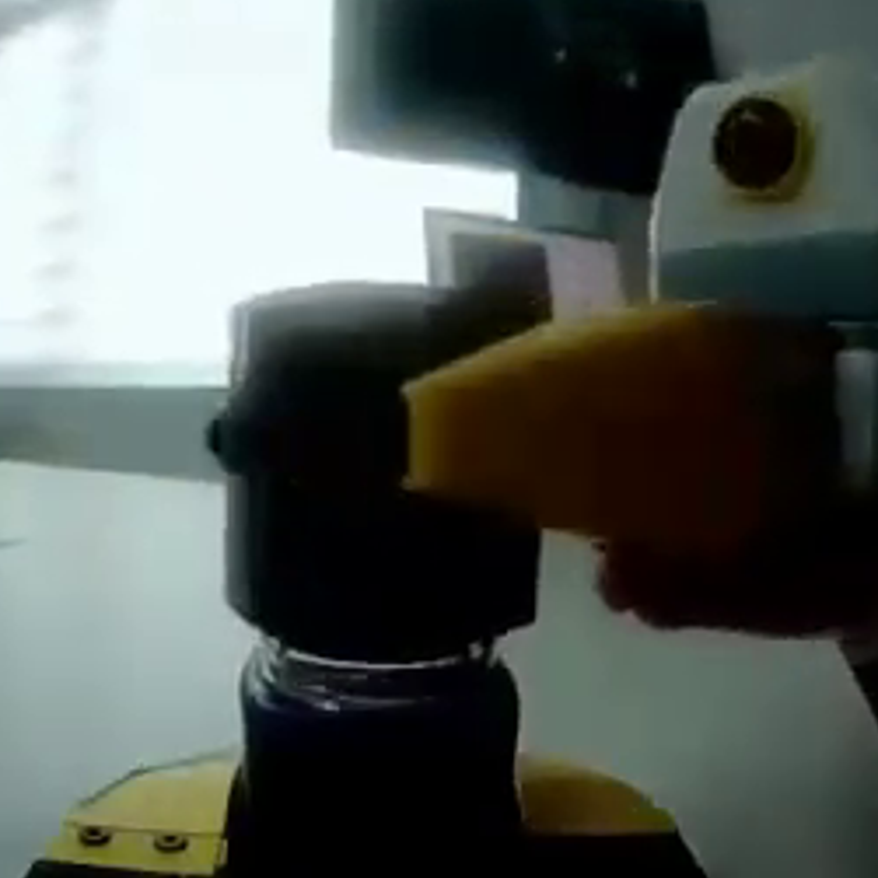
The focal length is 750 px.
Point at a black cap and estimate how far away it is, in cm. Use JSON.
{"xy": [355, 568], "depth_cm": 7.7}
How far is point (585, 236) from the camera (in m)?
1.081
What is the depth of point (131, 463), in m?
1.685
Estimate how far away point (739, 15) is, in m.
0.976
